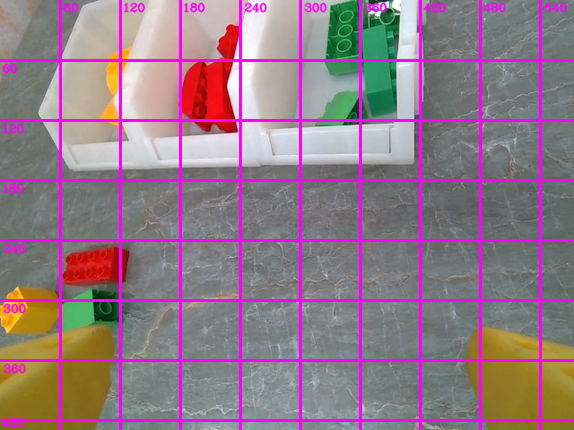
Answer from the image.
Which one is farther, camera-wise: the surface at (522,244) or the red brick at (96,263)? The red brick at (96,263).
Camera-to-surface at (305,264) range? About 27.4cm.
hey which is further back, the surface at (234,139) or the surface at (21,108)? The surface at (21,108).
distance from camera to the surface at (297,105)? About 32.1cm.
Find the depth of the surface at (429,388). About 21.6cm.
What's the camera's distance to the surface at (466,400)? About 20.7cm.
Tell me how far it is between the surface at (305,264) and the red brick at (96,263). About 20.9cm.
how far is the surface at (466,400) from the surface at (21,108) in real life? About 67.3cm.
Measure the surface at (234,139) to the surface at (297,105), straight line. About 7.5cm.
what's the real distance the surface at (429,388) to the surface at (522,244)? About 10.8cm.
